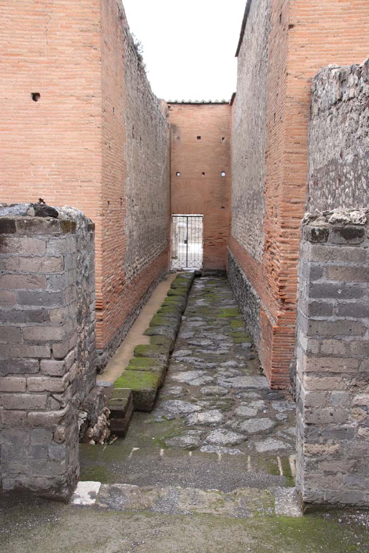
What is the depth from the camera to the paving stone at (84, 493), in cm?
363.9
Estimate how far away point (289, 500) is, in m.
3.541
